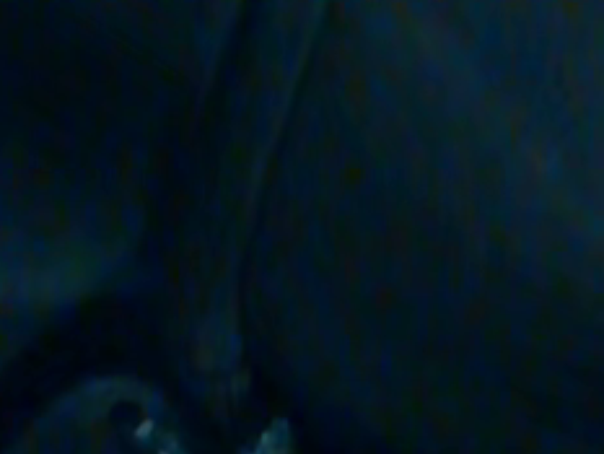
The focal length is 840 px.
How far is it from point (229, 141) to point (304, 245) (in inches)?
0.66

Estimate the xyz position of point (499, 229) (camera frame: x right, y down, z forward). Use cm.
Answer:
(2.6, 0.1, 10.9)

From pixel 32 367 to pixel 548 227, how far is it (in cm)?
6.7

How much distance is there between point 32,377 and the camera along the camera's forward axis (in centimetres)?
11.7

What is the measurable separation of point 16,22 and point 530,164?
6.8 centimetres

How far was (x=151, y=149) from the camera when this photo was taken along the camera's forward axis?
0.388ft

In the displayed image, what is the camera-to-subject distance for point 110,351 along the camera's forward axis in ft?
0.39

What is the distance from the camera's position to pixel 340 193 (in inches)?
4.44

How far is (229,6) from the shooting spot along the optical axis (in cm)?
11.5

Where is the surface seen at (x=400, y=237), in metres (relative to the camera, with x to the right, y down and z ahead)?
(0.013, 0.001, 0.111)

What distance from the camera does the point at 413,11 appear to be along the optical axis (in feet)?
0.38

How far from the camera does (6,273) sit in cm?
11.7

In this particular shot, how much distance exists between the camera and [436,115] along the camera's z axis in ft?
0.37

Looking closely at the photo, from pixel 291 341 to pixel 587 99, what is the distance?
0.179ft

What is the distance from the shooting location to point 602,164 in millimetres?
120

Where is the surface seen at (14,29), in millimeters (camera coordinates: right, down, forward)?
(-34, -25, 112)

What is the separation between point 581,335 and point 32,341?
2.72 inches

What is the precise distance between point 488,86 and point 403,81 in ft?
0.04
